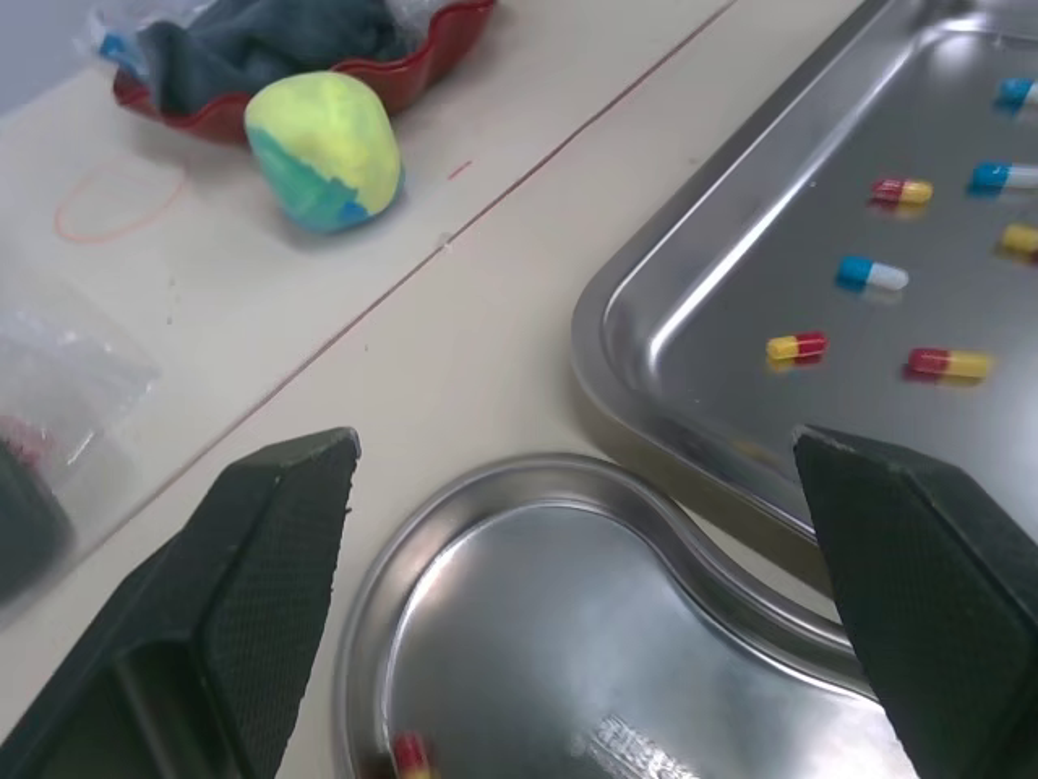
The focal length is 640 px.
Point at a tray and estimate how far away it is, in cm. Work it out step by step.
Location: (549, 624)
Opposite edges: (351, 617), (819, 617)
Size in pixels = 819 - 351 = 468 px
Real size: about 12.1 cm
Distance = focal length * real size / size in pixels = 640 * 12.1 / 468 = 16.5 cm
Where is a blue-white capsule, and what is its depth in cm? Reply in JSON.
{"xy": [863, 271], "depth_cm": 22.7}
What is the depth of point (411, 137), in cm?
34.4
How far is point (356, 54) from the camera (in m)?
0.323
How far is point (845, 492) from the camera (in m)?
0.086
